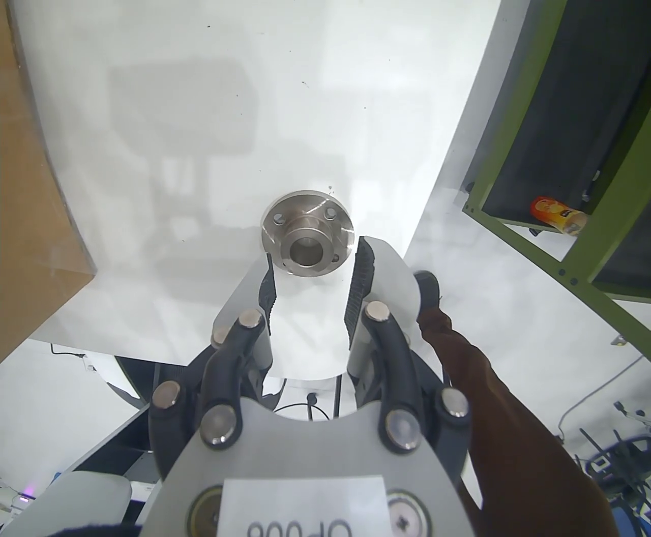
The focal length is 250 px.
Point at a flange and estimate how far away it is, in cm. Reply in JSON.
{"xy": [306, 233], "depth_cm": 13.0}
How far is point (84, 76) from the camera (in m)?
0.111
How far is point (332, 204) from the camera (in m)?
0.137
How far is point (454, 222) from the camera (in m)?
0.824
